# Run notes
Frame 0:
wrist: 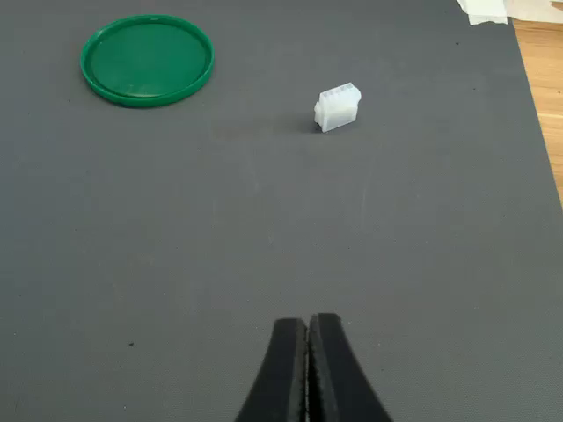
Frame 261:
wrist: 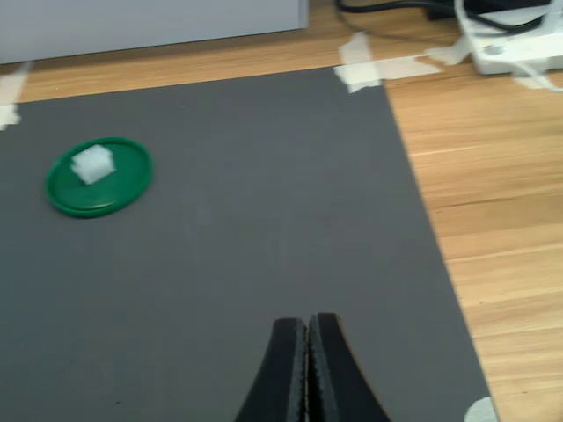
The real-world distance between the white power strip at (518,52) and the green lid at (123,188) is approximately 0.384 m.
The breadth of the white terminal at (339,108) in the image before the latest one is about 0.031 m.
